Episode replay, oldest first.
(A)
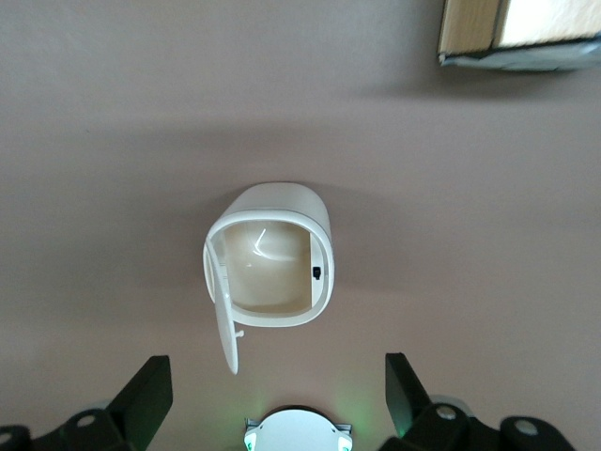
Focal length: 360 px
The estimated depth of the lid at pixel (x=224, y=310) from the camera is 344 millimeters.
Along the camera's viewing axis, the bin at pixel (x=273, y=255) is 490 millimeters out.
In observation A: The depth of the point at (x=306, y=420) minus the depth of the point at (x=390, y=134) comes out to 168 millimeters.
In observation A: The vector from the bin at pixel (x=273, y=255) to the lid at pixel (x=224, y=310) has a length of 155 millimeters.
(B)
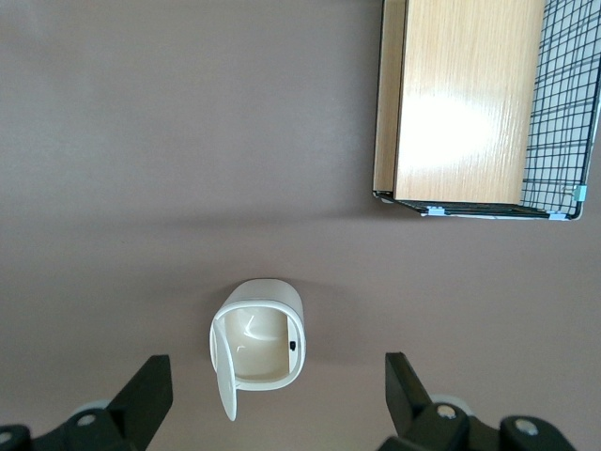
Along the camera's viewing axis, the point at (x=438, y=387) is 642 millimeters out.
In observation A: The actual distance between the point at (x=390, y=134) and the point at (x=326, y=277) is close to 188 millimeters.
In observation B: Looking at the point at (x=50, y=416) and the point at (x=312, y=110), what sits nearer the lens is the point at (x=312, y=110).
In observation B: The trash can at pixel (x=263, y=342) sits 617 millimeters from the camera.
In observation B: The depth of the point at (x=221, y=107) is 567 millimeters.
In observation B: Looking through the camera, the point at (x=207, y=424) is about 658 millimeters away.
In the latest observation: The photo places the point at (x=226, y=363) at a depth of 478 millimeters.
